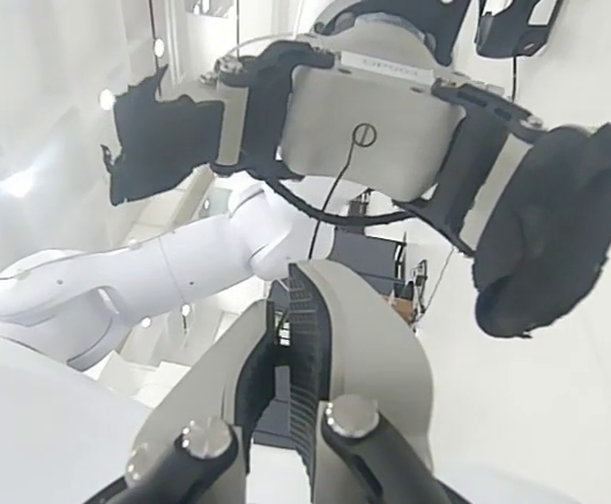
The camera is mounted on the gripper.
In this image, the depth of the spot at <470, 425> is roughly 261 cm.
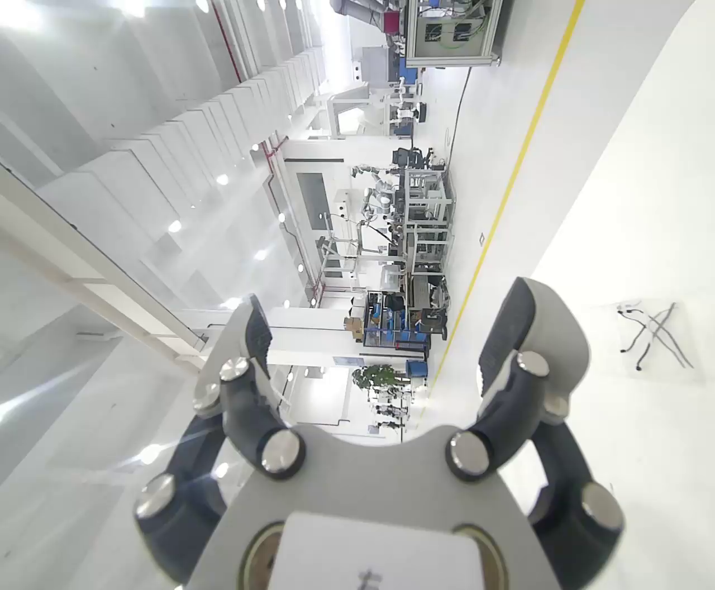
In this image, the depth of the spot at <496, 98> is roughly 245 cm.
